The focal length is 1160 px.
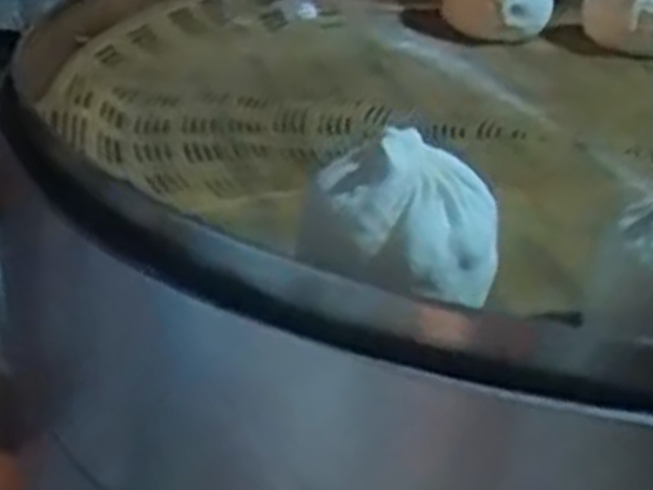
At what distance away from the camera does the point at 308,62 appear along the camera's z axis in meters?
0.602

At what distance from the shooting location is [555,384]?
29.3cm

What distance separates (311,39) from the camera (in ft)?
2.076

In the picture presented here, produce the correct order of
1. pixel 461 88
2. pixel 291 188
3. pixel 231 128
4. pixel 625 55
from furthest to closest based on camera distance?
pixel 625 55, pixel 461 88, pixel 231 128, pixel 291 188

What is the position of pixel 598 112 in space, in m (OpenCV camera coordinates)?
(0.137, -0.067, 0.577)

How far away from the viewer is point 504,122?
0.549m

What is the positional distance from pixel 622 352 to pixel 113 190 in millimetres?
165

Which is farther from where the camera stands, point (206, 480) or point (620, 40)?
point (620, 40)

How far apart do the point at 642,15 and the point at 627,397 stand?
41.4 centimetres

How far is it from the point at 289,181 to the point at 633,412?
0.211 metres

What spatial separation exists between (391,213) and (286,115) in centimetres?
20.9

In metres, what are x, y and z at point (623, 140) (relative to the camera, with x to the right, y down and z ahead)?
(0.138, -0.048, 0.532)

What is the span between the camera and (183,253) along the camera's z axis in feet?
1.130

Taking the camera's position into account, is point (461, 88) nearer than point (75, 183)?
No

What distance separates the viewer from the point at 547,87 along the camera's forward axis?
0.596 metres

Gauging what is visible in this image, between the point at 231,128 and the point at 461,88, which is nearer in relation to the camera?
the point at 231,128

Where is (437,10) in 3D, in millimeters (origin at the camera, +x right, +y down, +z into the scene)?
(67, -141, 691)

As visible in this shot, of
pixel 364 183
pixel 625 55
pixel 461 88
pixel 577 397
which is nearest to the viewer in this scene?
pixel 577 397

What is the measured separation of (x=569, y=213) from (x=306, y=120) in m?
0.133

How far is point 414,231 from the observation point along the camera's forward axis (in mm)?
330

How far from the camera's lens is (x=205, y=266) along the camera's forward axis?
0.338 m

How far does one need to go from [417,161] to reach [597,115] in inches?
10.18

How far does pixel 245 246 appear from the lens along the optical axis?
329mm
